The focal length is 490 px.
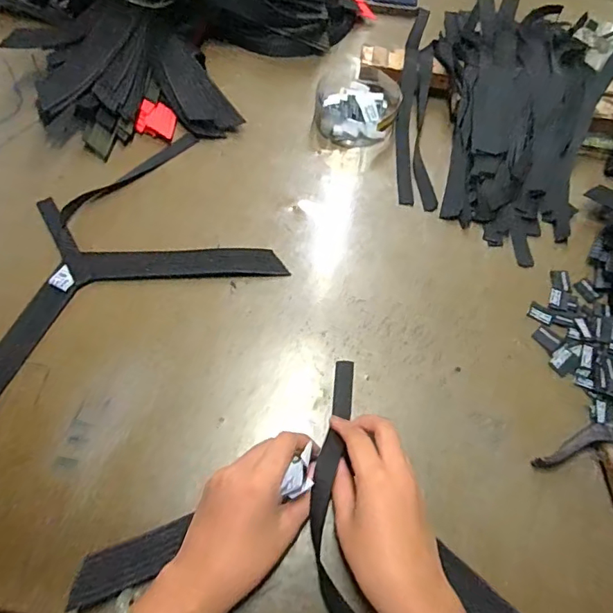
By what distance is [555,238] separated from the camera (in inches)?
20.49

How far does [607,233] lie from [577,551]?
0.309 m

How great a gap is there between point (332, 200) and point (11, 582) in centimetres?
43.6

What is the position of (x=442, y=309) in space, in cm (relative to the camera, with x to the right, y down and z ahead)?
(13.6, 0.0, 48.9)

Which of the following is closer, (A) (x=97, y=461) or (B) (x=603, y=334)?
(A) (x=97, y=461)

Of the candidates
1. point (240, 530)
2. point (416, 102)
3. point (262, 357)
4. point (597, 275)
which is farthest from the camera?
point (416, 102)

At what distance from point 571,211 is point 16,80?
2.195 ft

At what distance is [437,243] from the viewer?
520mm

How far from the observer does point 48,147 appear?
54.9cm

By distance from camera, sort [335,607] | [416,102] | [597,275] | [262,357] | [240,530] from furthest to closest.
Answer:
[416,102] > [597,275] > [262,357] > [335,607] > [240,530]

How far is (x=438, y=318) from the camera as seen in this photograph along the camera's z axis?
484mm

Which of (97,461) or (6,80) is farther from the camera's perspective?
(6,80)

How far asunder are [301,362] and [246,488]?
136 mm

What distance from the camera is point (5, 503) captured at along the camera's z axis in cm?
40.8

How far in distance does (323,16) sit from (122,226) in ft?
1.204

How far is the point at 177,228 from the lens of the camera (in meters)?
0.510

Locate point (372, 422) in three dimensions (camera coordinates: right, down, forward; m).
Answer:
(0.052, 0.089, 0.395)

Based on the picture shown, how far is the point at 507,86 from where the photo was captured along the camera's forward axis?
533 mm

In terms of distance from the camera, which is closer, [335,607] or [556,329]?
[335,607]

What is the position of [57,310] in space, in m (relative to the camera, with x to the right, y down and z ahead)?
(-0.236, 0.001, 0.472)

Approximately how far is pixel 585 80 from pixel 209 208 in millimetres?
461

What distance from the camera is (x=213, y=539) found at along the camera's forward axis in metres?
0.345

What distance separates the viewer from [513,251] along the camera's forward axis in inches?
20.38
